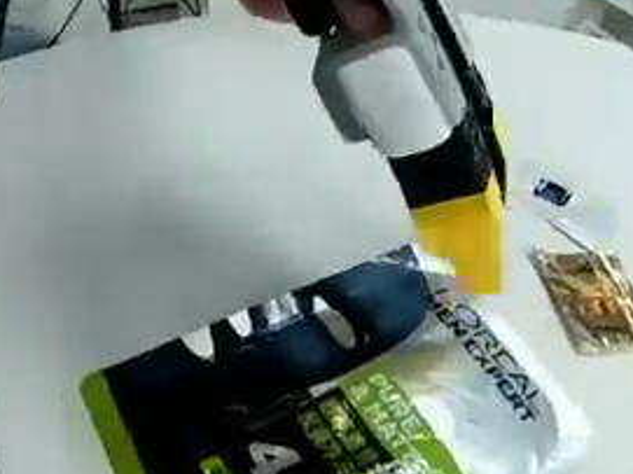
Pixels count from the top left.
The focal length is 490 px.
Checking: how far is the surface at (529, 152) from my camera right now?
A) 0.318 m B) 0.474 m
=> A
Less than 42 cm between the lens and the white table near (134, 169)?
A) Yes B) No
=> A
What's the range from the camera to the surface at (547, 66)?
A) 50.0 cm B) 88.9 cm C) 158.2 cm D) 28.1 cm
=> A
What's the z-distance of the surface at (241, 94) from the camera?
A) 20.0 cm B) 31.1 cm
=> B
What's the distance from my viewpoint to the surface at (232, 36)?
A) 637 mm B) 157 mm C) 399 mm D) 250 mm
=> C
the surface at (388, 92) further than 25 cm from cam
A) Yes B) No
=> B
